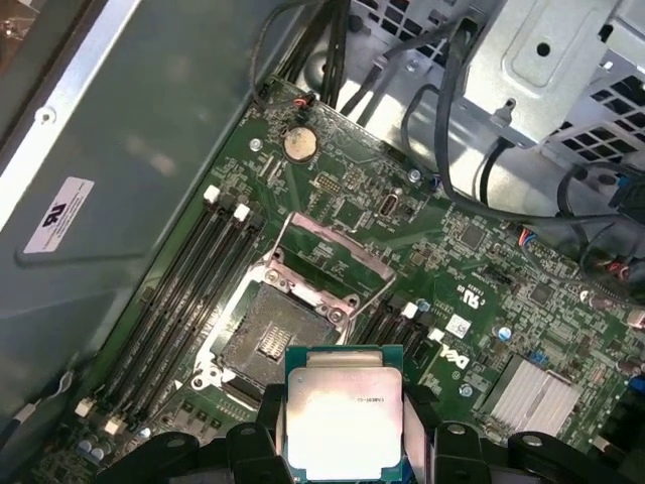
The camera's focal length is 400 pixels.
Seen in the photo, is the round coin battery @ (299, 144) positioned left or right of the green motherboard @ (474, 304)?
Options: left | right
left
Which way in the image, up or down, should the robot move the green motherboard @ (474, 304) to put it at the round coin battery @ (299, 144)?
Options: up | down
up
Does the round coin battery @ (299, 144) have a width smaller than 4 centimeters?
Options: Yes | No
Yes
Taking the open socket @ (267, 338) as the reference point, is the green motherboard @ (474, 304) to the right or to the left in the picture?
Options: left | right
right
vertically in the picture, does the round coin battery @ (299, 144) go down or up to reach the open socket @ (267, 338)?
Options: down | up
down
